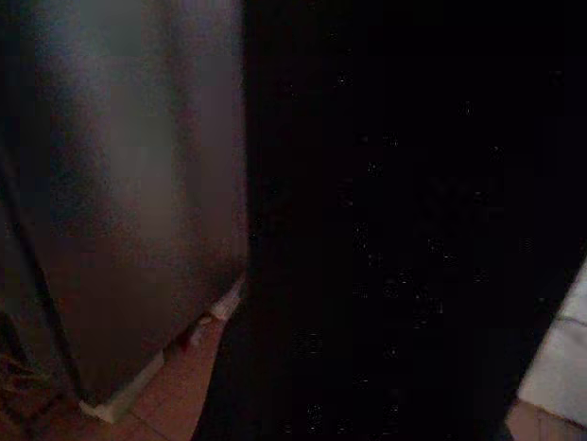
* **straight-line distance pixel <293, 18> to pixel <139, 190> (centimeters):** 73.9
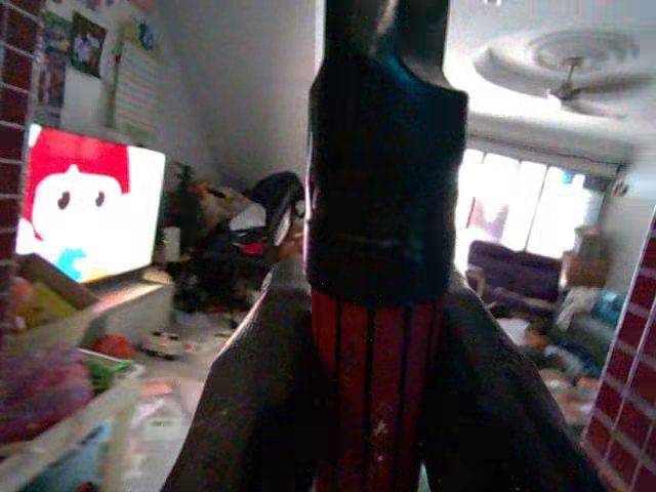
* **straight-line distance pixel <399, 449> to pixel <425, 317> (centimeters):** 2.2
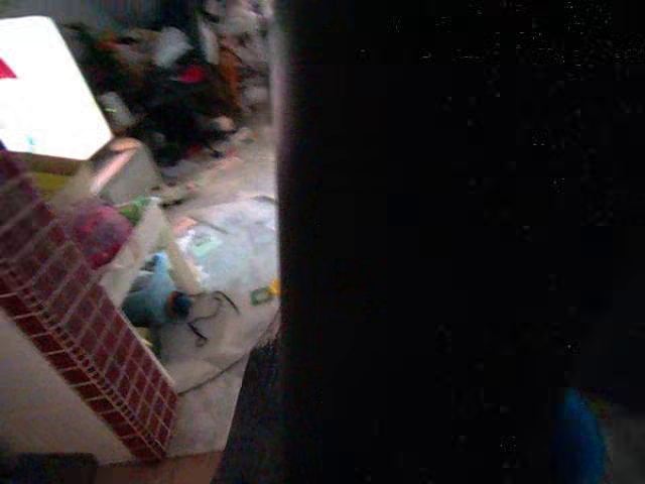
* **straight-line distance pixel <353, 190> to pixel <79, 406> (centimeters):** 98.3
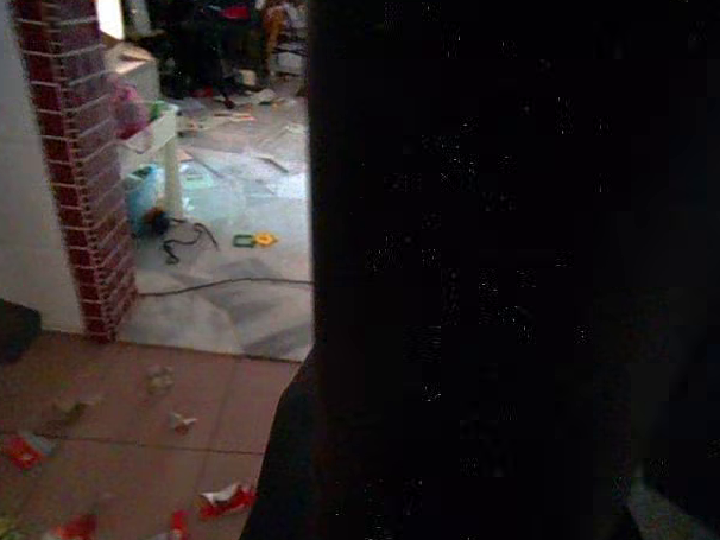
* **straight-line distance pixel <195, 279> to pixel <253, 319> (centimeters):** 24.0
